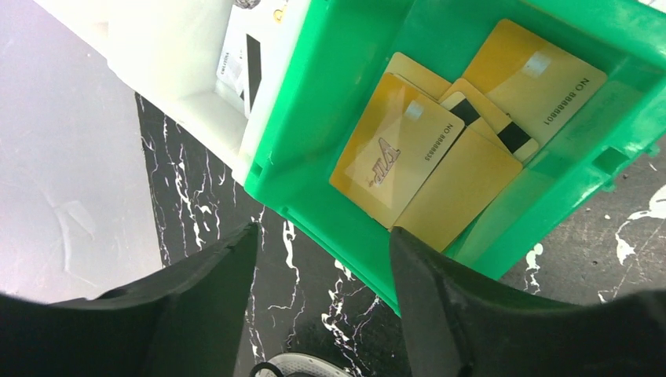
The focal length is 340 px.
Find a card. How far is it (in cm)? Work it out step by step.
Position in the image: (535, 80)
Opposite edges: (489, 35), (575, 111)
Apparent size = √((575 − 489)² + (111 − 35)²) = 115 px
Physical size ≈ 5.4 cm
Distance = focal length × physical size / apparent size = 340 × 5.4 / 115 = 16.0 cm
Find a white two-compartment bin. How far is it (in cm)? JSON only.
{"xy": [158, 37], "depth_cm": 21.4}
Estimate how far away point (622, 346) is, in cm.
3.7
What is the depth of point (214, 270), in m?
0.095
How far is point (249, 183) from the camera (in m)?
0.182
